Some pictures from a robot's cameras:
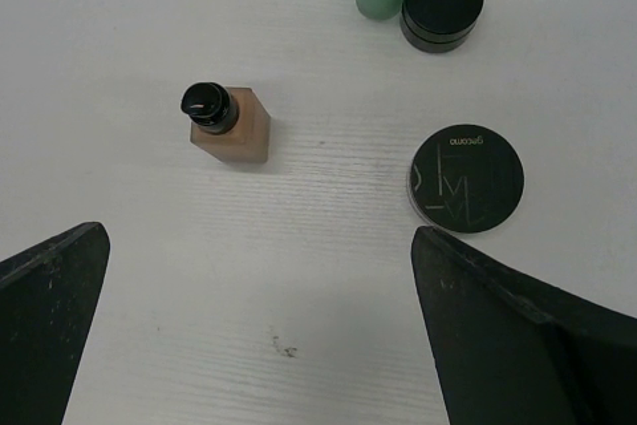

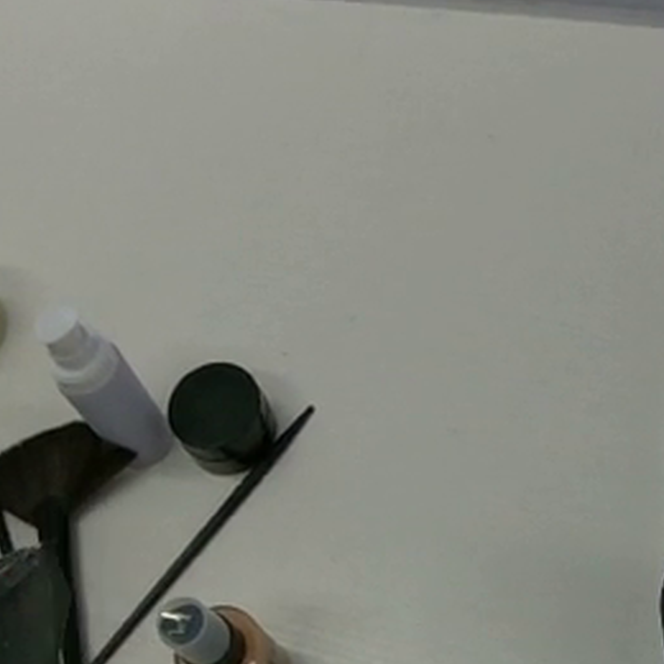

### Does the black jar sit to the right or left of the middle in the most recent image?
Left

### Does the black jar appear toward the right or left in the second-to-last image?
Right

